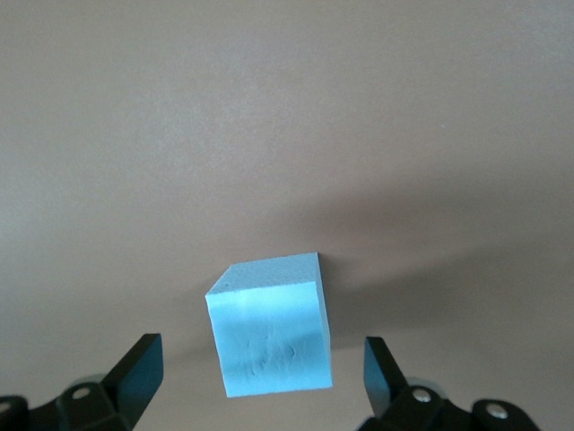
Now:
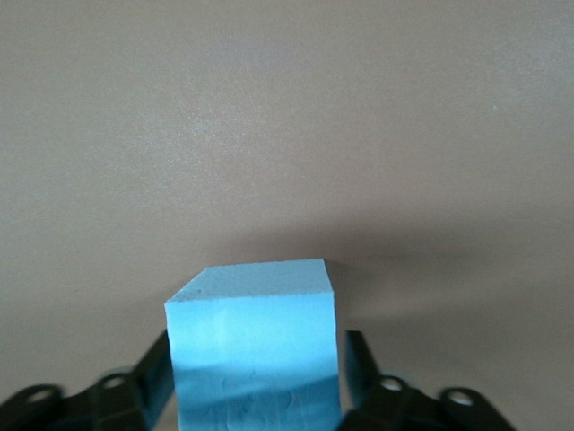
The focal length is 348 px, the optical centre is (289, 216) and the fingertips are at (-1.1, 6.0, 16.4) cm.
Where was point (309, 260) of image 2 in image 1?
[306, 254]
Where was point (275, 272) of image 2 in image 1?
[280, 266]
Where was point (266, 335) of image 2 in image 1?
[274, 312]
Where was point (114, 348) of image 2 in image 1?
[170, 327]
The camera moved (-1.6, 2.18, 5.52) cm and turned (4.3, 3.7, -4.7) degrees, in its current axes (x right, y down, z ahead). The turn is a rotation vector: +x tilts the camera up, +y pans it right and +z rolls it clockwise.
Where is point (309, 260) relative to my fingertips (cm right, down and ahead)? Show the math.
Same point in image 1: (306, 254)
Lens distortion: small
Without the rotation = (306, 254) rotated by (-4.3, -3.7, 4.7) degrees = (279, 281)
Disparity in x = 279 − 309 = -30 px
Pixels from centre = 279 − 289 = -10 px
Depth = (focal length × move right − pixels from centre × move ahead) ÷ disparity = (348 × (-1.6) − (-10) × 5.52) ÷ (-30) = (-556.8 − (-55.2)) ÷ (-30) = -501.6 ÷ (-30) = 16.7 cm
Right of the camera = (x − centre x) × depth ÷ focal length = (309 − 289) × 16.7 ÷ 348 = 1.0 cm
Down from the camera = (y − centre y) × depth ÷ focal length = (260 − 216) × 16.7 ÷ 348 = 2.1 cm
From the fingertips = (right, down, depth) − fingertips = (1.0, 2.1, 16.7) − (-1.1, 6.0, 16.4) = (2.1, -3.9, 0.3) cm
Would closing now pinch that exact spot? no
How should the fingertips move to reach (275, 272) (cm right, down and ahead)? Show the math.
Same point in image 1: (280, 266)
Lens distortion: small
Without the rotation = (280, 266) rotated by (-4.3, -3.7, 4.7) degrees = (252, 291)
Disparity in x = 252 − 275 = -23 px
Pixels from centre = 252 − 289 = -37 px
Depth = (focal length × move right − pixels from centre × move ahead) ÷ disparity = (348 × (-1.6) − (-37) × 5.52) ÷ (-23) = (-556.8 − (-204.24)) ÷ (-23) = -352.56 ÷ (-23) = 15.3 cm
Right of the camera = (x − centre x) × depth ÷ focal length = (275 − 289) × 15.3 ÷ 348 = -0.6 cm
Down from the camera = (y − centre y) × depth ÷ focal length = (272 − 216) × 15.3 ÷ 348 = 2.5 cm
From the fingertips = (right, down, depth) − fingertips = (-0.6, 2.5, 15.3) − (-1.1, 6.0, 16.4) = (0.5, -3.5, -1.1) cm
Would closing now pinch that exact spot? no
